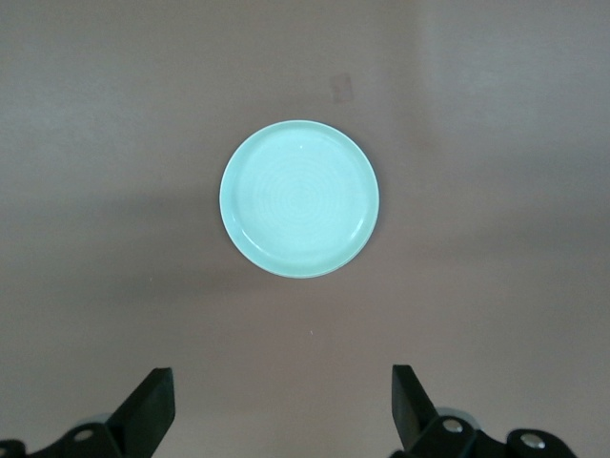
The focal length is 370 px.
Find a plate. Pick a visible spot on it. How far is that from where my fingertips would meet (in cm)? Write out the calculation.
Where the fingertips would meet: pixel (284, 372), depth ~ 16.4 cm
Plate: pixel (299, 191), depth ~ 44.2 cm
Forward = object depth - fingertip depth = 44.2 - 16.4 = 27.8 cm
Right of the fingertips ~ 0.1 cm
Down from the fingertips ~ -11.2 cm
Straight-line distance = sqrt(forward**2 + right**2 + down**2) = sqrt(27.8**2 + 0.1**2 + (-11.2)**2) = 30.0 cm
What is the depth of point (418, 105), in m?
0.42
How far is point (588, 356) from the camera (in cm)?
50.2
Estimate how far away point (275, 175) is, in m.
0.44
